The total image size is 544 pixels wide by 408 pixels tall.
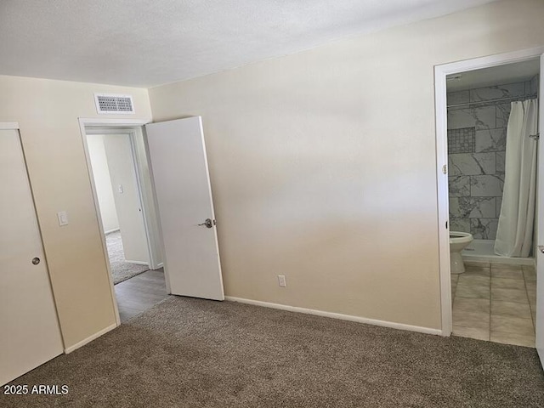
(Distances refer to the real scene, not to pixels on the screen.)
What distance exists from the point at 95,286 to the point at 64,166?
116 cm

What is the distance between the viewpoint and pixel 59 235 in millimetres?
2877

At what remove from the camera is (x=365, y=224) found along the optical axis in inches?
109

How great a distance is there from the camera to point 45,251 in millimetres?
2779

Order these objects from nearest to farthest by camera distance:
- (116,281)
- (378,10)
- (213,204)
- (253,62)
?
(378,10)
(253,62)
(213,204)
(116,281)

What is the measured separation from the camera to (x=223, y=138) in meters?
3.33

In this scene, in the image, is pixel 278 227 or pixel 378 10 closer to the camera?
pixel 378 10

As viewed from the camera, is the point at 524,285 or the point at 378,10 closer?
the point at 378,10

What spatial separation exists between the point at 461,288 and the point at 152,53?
3.66 meters

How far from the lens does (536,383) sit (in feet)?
6.60

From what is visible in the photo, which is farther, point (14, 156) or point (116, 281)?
point (116, 281)

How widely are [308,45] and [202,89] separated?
122 centimetres

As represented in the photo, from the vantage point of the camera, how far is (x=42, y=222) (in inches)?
109

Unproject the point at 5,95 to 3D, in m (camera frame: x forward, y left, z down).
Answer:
(2.55, 2.07, -0.84)

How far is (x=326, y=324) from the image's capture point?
9.70ft

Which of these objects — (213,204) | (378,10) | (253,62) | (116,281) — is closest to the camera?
(378,10)

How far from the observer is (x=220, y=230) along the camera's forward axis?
3.57 meters

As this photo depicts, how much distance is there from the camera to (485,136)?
4.49m

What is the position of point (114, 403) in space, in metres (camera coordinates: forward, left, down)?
(2.21, 1.06, 1.34)

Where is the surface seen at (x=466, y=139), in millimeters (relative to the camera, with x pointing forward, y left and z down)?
(4617, -2721, -899)

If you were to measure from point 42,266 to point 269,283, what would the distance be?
2.02m

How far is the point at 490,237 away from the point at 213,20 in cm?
466

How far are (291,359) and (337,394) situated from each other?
0.49m
